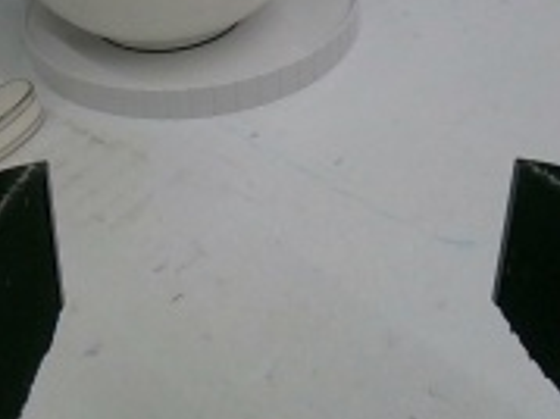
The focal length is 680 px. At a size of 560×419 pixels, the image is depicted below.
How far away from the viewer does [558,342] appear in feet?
0.32

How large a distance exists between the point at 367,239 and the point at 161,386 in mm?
89

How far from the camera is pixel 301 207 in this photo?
0.832ft

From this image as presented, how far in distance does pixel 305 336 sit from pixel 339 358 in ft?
0.04

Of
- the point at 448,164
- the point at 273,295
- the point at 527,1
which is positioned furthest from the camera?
the point at 527,1

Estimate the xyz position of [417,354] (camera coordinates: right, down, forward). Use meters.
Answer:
(0.041, 0.044, 0.207)

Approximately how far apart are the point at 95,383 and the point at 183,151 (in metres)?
0.11

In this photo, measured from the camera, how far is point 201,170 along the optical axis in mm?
270

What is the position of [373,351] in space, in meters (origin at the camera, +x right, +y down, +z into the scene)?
(0.028, 0.044, 0.209)

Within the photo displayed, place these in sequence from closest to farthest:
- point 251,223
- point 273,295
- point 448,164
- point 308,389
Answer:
point 308,389 → point 273,295 → point 251,223 → point 448,164

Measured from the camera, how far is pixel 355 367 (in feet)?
0.67

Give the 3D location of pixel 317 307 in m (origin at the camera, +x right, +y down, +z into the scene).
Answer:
(0.012, 0.032, 0.221)

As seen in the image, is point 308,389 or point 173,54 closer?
point 308,389

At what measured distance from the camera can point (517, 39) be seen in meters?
0.33

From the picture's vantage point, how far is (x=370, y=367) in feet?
0.67

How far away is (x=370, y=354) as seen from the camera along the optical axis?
0.21m

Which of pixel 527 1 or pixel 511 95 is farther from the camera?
pixel 527 1

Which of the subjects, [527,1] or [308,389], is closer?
[308,389]

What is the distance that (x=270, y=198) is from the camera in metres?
0.26

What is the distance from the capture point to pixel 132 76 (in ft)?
0.97

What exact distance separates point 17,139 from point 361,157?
14.4 centimetres

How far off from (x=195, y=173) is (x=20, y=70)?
121 mm

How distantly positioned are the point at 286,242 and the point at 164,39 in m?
0.11
